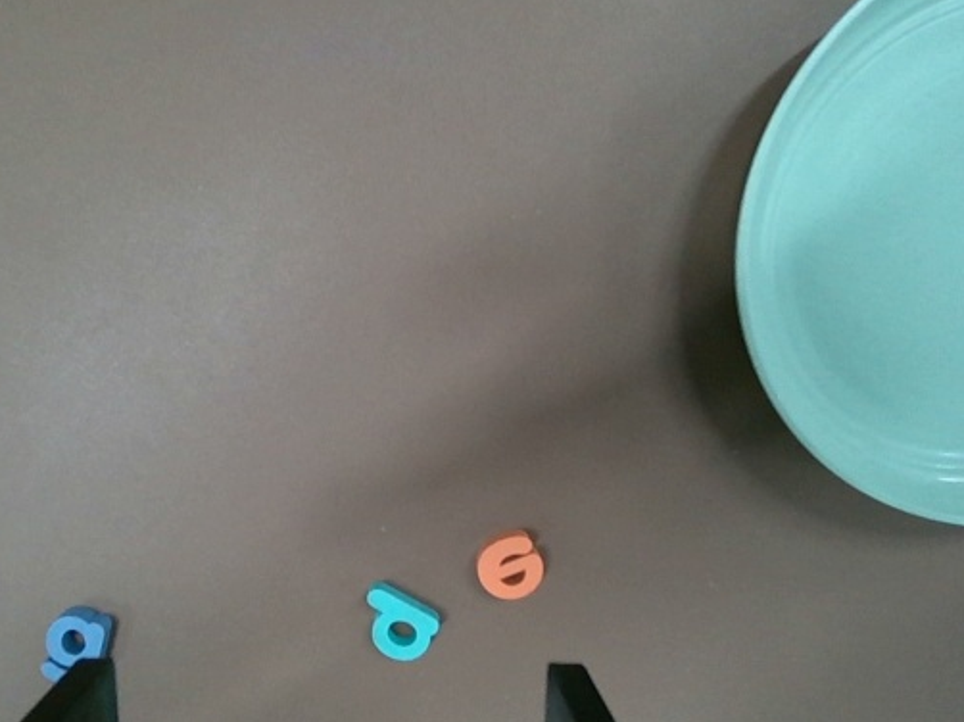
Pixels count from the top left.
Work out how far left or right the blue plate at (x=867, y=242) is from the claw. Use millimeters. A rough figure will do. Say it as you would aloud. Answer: Right by one hundred eighty-three millimetres
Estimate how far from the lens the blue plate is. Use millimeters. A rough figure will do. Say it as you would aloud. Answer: Two hundred sixty-two millimetres
